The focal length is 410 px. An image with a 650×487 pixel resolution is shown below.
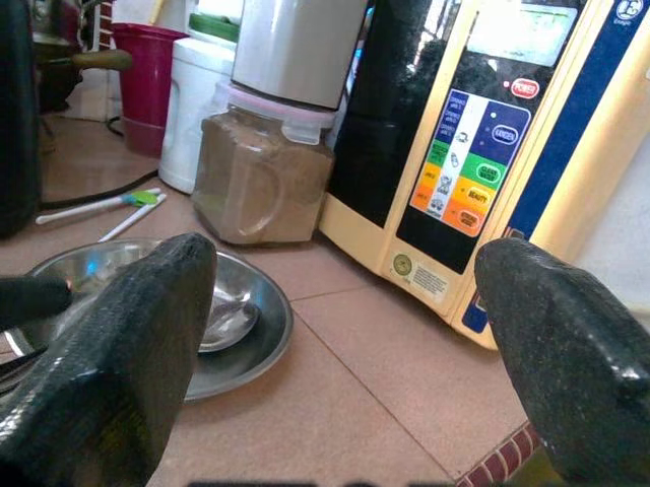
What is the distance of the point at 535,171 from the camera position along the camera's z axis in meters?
0.281

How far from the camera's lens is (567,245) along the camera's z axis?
0.306 metres

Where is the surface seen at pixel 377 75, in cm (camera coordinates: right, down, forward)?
(5.0, -15.0, 37.8)

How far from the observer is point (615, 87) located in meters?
0.246

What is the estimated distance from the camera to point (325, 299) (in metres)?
0.365

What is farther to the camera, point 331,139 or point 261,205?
point 331,139

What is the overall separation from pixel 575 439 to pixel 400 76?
0.340 meters

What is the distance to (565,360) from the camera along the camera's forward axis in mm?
68

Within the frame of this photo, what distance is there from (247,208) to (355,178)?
11.0cm

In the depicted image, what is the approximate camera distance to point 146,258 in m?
0.080

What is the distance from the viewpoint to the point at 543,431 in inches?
2.96

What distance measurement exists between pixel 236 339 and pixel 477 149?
224mm

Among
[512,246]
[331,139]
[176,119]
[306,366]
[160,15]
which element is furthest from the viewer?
[160,15]

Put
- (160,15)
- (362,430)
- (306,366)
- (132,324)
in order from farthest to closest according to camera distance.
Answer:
(160,15) → (306,366) → (362,430) → (132,324)

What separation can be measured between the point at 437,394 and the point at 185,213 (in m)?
0.314

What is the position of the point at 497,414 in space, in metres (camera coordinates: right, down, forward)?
(0.125, 0.128, 0.290)

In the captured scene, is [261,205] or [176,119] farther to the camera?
[176,119]

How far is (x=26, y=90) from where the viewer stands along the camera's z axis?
294mm

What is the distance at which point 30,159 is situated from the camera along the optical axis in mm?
311

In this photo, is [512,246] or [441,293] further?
[441,293]

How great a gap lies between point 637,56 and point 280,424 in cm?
29.9

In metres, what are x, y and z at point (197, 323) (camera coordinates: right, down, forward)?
(-0.027, 0.018, 0.086)

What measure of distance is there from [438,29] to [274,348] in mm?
277
